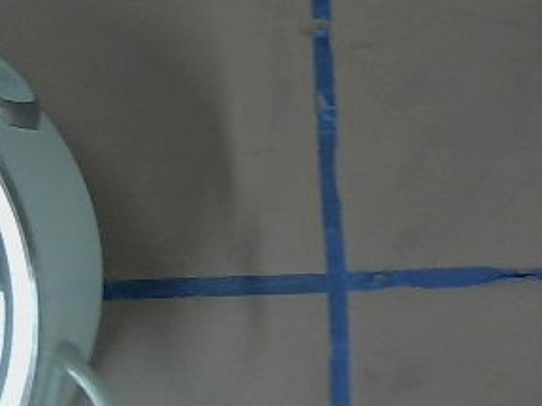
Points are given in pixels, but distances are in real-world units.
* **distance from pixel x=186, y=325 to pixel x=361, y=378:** 9.2 centimeters
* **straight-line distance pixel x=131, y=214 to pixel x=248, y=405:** 11.4 centimeters
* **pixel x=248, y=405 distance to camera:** 46.2 centimeters
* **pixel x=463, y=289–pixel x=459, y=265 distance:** 1.2 centimeters
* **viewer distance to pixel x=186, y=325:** 45.8 centimeters
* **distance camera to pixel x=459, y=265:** 45.8 centimeters
